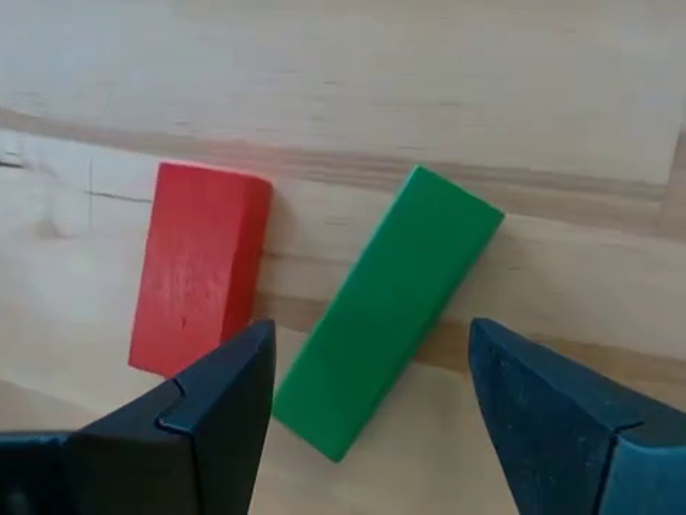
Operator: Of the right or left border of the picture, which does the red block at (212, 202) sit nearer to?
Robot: left
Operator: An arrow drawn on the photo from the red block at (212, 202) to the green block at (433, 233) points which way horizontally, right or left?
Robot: right
